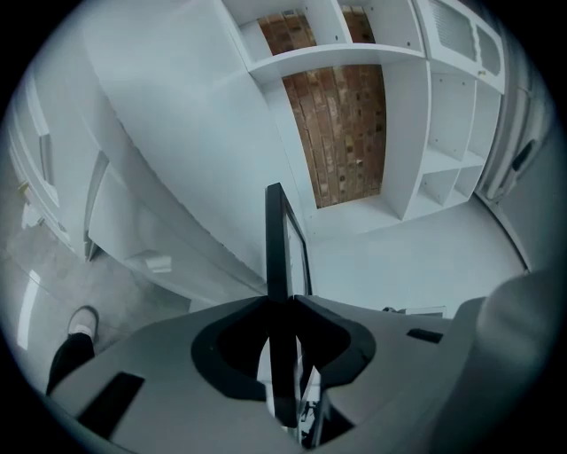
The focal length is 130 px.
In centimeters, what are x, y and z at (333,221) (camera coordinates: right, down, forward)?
(28.8, -3.3, 73.0)

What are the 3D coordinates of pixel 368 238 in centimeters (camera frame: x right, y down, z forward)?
(42.9, 5.4, 59.9)

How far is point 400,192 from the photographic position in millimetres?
520

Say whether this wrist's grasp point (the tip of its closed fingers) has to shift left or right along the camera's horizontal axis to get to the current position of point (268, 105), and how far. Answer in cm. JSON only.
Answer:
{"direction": "left", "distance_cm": 6.0}

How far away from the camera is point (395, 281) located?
49.5cm

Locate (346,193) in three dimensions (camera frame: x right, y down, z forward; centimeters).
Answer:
(43.1, -22.4, 83.7)

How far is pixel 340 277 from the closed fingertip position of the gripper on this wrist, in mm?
550

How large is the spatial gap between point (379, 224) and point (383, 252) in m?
0.152

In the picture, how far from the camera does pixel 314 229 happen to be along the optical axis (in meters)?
0.740

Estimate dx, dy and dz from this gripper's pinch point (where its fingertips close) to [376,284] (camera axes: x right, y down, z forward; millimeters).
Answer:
(422, 209, 408)

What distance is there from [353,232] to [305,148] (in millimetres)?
497

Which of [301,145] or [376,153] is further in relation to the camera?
[376,153]

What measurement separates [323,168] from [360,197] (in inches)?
14.47

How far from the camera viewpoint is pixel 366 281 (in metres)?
0.532

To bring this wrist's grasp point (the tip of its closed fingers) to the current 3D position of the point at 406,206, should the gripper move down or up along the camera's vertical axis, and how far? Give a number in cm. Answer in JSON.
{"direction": "up", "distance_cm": 15.4}

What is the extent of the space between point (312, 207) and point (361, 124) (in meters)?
0.522

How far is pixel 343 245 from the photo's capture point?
62.7cm

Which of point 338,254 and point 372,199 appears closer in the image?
point 338,254

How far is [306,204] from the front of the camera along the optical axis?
30.40 inches

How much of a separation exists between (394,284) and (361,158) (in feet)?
2.228

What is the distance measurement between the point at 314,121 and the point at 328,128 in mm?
72

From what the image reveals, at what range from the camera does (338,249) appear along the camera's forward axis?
2.047 ft

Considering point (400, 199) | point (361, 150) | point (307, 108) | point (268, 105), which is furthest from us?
point (361, 150)

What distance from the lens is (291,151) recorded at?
54.9cm

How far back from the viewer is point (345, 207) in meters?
0.762

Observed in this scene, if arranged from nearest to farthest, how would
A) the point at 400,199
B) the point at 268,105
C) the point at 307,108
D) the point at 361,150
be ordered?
the point at 268,105, the point at 307,108, the point at 400,199, the point at 361,150

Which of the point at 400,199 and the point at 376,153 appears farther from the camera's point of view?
the point at 376,153
